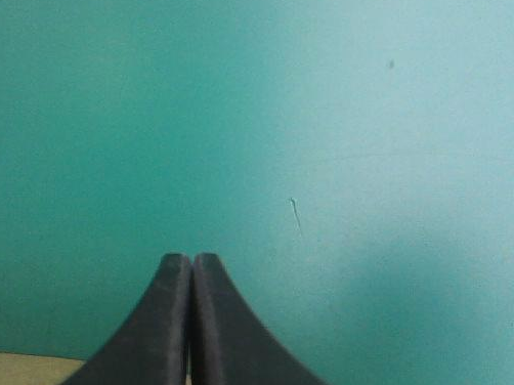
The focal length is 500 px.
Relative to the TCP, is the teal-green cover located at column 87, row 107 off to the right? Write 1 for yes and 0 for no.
0
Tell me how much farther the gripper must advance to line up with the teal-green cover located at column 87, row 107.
22.4 cm
